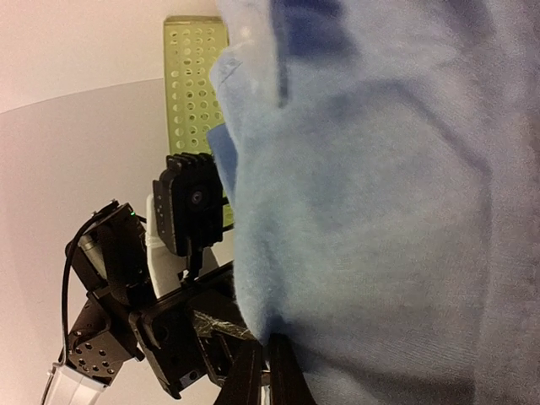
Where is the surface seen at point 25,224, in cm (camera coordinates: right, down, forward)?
(-47.8, 4.4, 44.5)

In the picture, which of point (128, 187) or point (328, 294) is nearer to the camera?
point (328, 294)

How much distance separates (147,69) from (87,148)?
186 mm

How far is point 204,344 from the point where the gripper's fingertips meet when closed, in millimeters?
76

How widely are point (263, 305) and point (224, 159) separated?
0.267ft

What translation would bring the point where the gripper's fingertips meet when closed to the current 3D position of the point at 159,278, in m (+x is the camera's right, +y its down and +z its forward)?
(-0.066, -0.005, 0.077)

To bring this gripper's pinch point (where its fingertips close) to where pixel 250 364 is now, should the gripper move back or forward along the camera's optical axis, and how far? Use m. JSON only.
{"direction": "back", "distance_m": 0.019}

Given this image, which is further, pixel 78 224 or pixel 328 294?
pixel 78 224

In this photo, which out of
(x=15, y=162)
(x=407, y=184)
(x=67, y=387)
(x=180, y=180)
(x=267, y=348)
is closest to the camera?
(x=407, y=184)

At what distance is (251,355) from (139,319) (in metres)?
0.097

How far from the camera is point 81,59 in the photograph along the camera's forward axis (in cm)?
35.8

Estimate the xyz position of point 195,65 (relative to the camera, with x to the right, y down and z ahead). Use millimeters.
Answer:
(-83, -167, 318)

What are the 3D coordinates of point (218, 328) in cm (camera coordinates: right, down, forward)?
(-2.4, 6.7, 14.3)

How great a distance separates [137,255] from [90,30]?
0.315m

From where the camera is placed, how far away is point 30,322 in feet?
1.442

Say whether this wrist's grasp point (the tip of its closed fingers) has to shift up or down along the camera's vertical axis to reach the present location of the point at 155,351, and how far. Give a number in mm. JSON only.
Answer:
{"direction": "down", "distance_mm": 33}

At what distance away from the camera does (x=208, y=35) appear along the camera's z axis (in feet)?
1.057

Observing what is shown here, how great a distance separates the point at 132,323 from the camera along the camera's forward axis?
0.150m

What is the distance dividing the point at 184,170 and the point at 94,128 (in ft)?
1.483

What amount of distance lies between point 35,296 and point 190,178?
0.561m

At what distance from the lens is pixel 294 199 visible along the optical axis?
0.300 feet

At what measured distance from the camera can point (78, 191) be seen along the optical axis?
18.56 inches

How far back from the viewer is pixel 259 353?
0.265 ft

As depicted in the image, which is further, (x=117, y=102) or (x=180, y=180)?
(x=117, y=102)

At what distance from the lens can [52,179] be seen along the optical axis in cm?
46.0

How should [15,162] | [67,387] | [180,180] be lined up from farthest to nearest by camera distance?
1. [15,162]
2. [67,387]
3. [180,180]

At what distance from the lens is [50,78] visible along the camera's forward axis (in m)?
0.380
